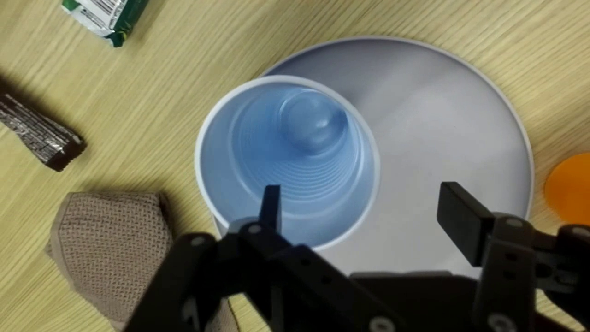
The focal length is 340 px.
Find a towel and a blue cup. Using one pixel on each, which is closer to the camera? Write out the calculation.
Towel: pixel (111, 249), depth ~ 30.3 cm
Blue cup: pixel (290, 163), depth ~ 26.4 cm
Depths: 26.4 < 30.3
Answer: blue cup
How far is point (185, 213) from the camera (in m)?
0.325
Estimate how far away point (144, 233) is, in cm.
29.5
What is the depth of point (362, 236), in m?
0.308
